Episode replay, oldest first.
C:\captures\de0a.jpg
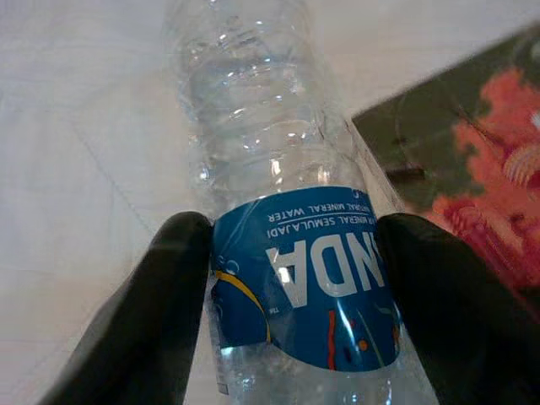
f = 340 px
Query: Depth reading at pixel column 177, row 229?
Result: Roughly 84 millimeters from the viewpoint.
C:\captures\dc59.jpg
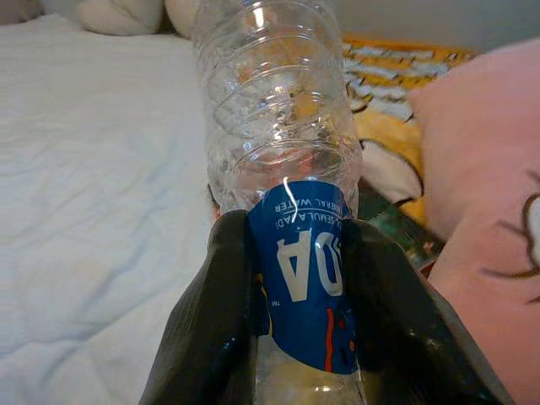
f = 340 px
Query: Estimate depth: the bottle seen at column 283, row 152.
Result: It's about 106 millimeters away.
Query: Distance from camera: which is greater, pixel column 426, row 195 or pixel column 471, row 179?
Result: Pixel column 426, row 195, I'd say.
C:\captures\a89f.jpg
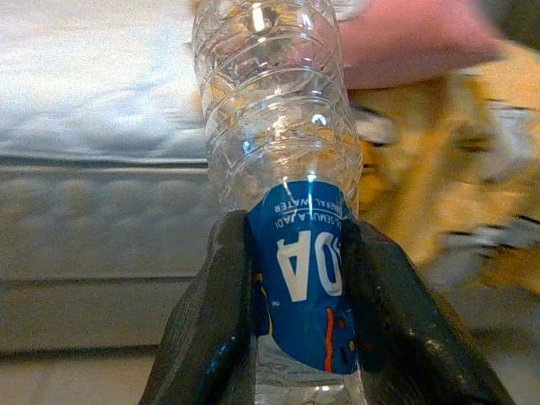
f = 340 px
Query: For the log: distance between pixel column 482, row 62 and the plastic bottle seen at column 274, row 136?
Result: My estimate is 384 millimeters.
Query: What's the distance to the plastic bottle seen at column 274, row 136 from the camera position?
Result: Its depth is about 108 millimeters.
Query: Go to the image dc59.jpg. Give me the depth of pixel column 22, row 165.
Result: Somewhere near 384 millimeters.
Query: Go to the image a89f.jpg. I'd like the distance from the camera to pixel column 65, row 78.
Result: Its depth is about 434 millimeters.
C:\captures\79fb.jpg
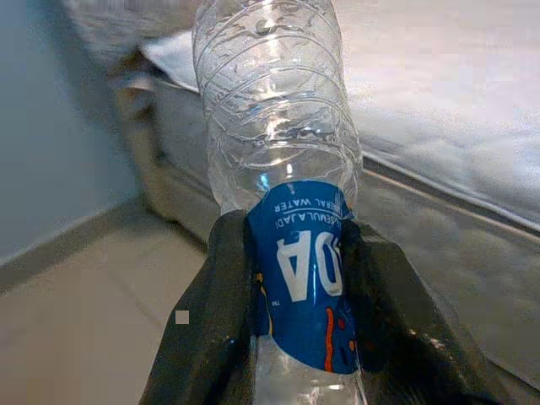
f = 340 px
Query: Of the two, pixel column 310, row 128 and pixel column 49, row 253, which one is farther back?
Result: It's pixel column 49, row 253.
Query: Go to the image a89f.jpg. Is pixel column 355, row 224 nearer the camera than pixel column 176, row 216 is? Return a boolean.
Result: True
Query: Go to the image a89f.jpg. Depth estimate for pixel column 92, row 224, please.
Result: Approximately 464 millimeters.
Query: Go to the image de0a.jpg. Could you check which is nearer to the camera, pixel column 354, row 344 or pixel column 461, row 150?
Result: Pixel column 354, row 344, I think.
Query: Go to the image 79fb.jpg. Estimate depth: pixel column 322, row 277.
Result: That's 77 millimeters.
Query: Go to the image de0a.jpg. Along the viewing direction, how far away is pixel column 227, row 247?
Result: Looks like 87 millimeters.
